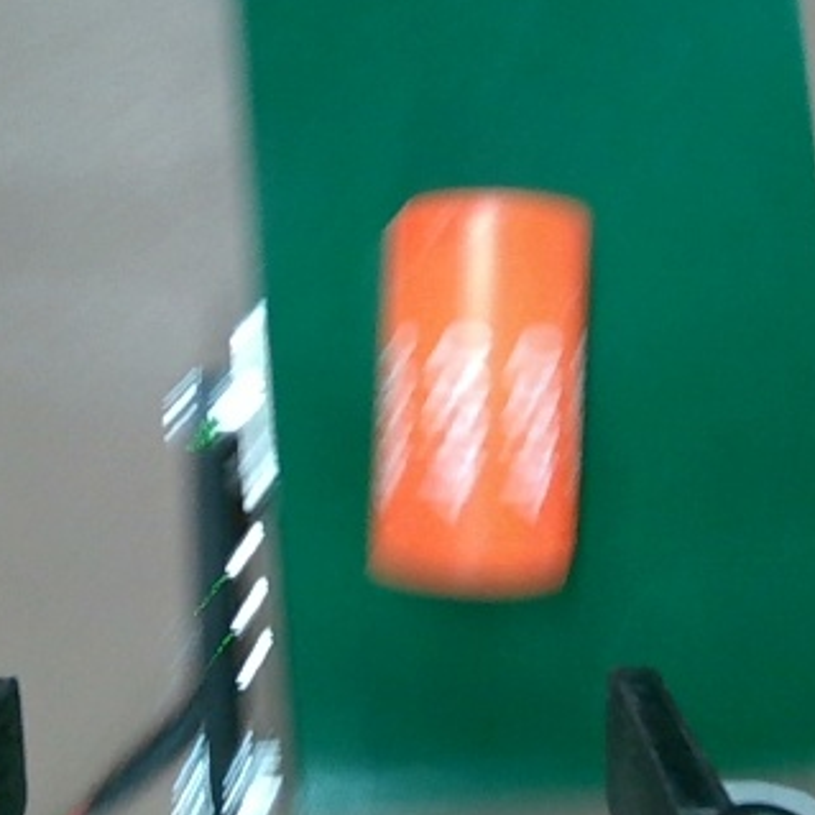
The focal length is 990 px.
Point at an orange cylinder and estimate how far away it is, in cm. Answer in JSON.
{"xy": [484, 389], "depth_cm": 23.8}
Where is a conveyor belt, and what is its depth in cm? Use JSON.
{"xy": [581, 1], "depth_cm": 26.3}
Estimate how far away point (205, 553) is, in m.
0.27
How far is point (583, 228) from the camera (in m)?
0.26
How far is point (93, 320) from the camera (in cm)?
32.8
